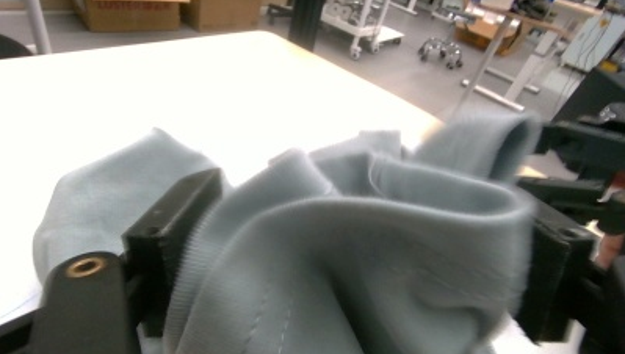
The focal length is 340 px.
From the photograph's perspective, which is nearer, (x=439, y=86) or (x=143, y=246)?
(x=143, y=246)

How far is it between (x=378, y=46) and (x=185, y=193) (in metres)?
2.94

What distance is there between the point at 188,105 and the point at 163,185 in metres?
0.18

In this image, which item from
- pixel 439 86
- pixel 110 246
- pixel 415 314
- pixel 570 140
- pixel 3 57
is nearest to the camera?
pixel 415 314

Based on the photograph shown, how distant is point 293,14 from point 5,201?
1204 mm

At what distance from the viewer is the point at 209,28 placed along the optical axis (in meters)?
2.27

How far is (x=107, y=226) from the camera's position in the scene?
12.3 centimetres

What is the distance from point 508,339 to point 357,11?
9.425 ft

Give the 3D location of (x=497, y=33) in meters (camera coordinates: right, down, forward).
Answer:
(0.725, -0.563, 1.344)

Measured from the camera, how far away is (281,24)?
2753 millimetres

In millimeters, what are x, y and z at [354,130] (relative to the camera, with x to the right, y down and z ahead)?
(43, -47, 346)

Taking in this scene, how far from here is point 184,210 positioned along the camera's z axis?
76 millimetres

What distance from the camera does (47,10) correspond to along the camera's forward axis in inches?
72.01

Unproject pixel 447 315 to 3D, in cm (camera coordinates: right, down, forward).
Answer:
(2.4, 2.5, 6.1)

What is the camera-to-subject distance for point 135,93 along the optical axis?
0.990ft

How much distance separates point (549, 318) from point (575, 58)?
15.091 ft

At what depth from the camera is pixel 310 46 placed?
128.8 centimetres

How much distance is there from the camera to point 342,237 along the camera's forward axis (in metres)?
0.06

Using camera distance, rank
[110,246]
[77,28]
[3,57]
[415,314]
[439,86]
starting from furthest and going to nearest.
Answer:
[439,86] → [77,28] → [3,57] → [110,246] → [415,314]

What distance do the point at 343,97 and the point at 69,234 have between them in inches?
13.03

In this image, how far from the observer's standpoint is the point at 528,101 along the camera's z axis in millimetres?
2778

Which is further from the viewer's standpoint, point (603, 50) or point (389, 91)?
point (603, 50)
